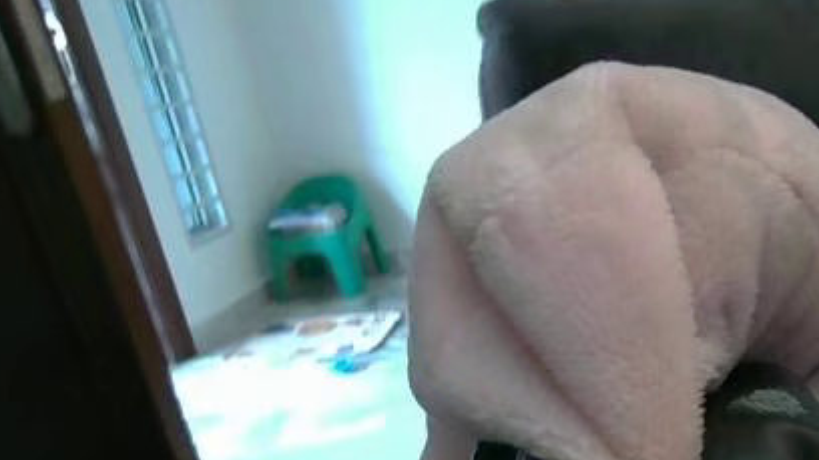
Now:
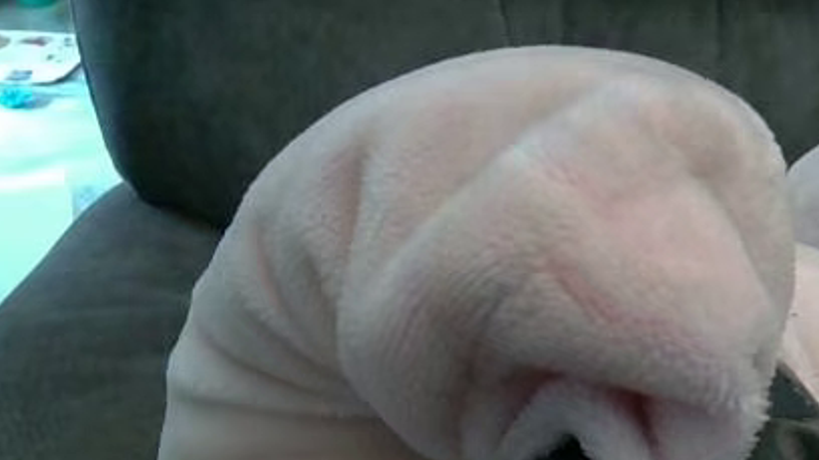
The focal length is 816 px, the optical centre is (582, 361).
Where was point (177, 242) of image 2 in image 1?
hidden
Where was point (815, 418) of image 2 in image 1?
on the gripper
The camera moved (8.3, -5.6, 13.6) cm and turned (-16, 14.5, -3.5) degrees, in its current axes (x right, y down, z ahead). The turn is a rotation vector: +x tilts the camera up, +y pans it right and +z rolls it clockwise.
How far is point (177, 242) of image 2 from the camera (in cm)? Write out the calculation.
In image 1: hidden, so can't triangulate
Estimated depth ≈ 54.8 cm
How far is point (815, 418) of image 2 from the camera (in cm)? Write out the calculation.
In image 1: it moves with the camera, so can't triangulate
Estimated depth ≈ 8.6 cm
